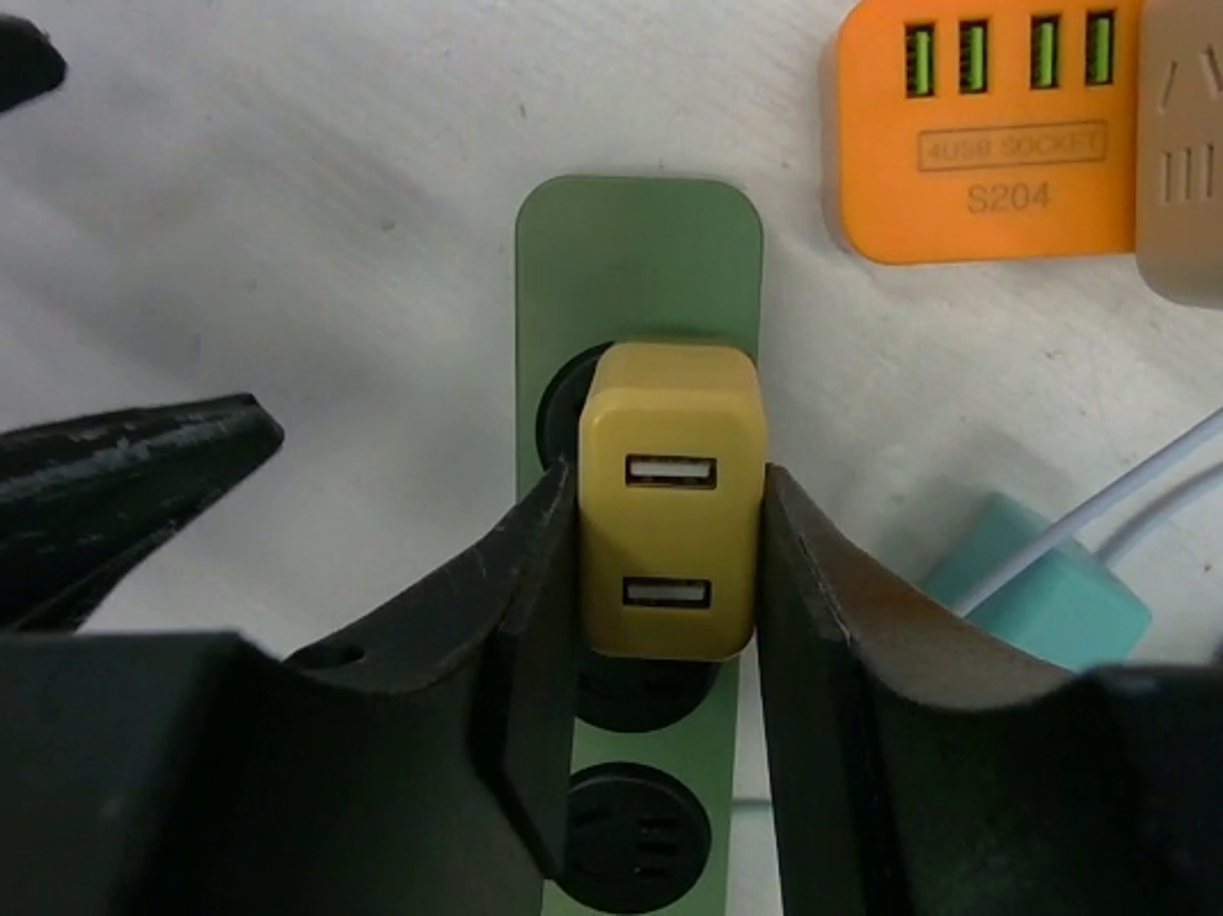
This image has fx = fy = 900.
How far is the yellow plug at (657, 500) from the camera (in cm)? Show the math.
True size ≈ 2.5 cm
Endpoints: (580, 498), (758, 504)
Size in pixels = √((758 − 580)² + (504 − 498)²) = 178 px
Depth = focal length × true size / size in pixels = 900 × 2.5 / 178 = 12.6 cm
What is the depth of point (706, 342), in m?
0.167
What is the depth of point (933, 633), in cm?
8.2
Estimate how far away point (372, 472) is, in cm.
21.6
